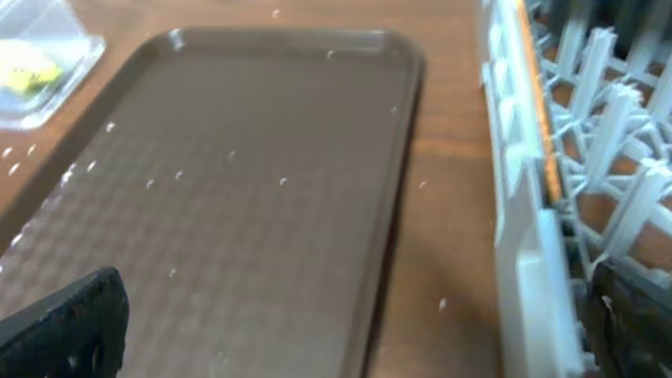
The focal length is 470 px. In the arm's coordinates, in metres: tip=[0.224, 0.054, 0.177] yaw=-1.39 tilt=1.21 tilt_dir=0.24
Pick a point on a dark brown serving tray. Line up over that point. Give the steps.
Dark brown serving tray: pixel (223, 194)
Spot straight below the gripper: below the image
Offset right in the image ≈ -0.126 m
Offset up in the image ≈ 0.177 m
Image right, in the arm's axes = (cos(yaw), sin(yaw)) = (cos(-1.39), sin(-1.39)) = (0.180, -0.984)
Image up, in the arm's axes = (-sin(yaw), cos(yaw)) = (0.984, 0.180)
Move = offset right × image right + offset up × image up = -0.126 × (0.180, -0.984) + 0.177 × (0.984, 0.180) = (0.151, 0.156) m
Goal = tip + move = (0.224, 0.054) + (0.151, 0.156) = (0.375, 0.210) m
Length of the move = √(0.151² + 0.156²) = 0.217 m
Lined up to begin with (within 0.02 m)? 0.217 ≥ 0.02, so no
